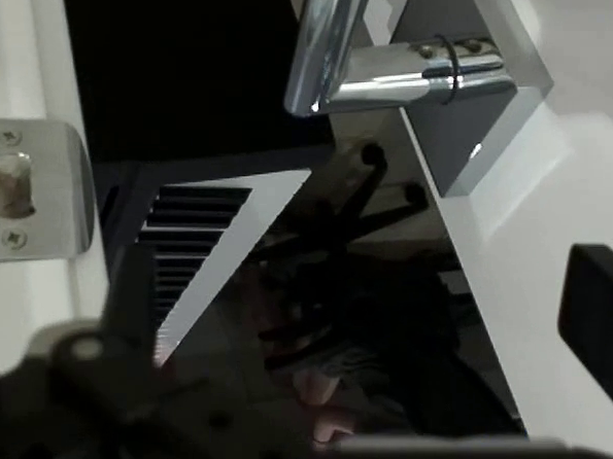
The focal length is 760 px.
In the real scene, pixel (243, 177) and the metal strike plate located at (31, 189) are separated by 464 mm, point to point.
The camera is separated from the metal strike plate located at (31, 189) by 234 mm.
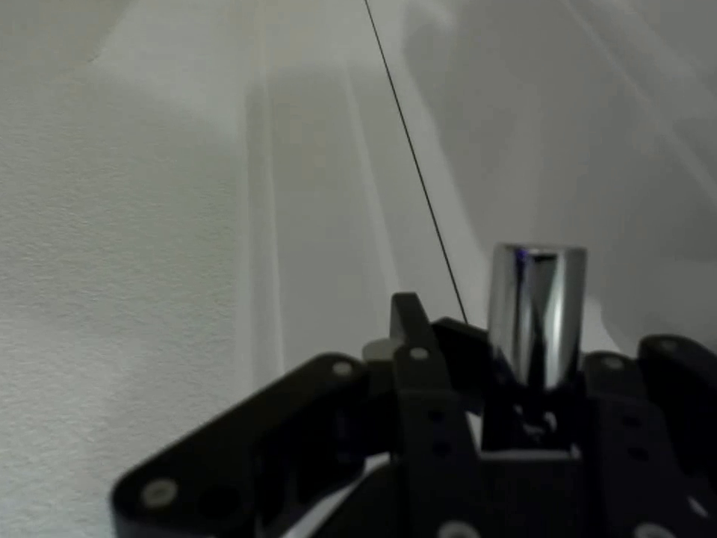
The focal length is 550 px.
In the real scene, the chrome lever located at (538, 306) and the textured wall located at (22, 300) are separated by 348 mm, point to point.
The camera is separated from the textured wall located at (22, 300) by 350 mm.
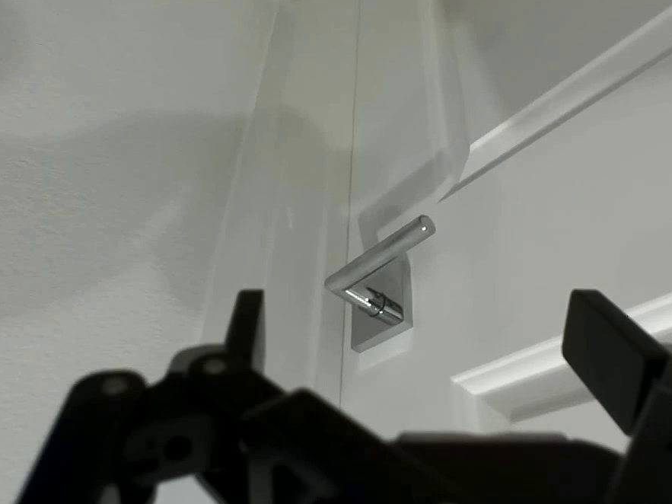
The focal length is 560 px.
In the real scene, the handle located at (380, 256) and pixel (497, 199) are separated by 118 mm, point to point.
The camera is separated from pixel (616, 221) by 392 mm.
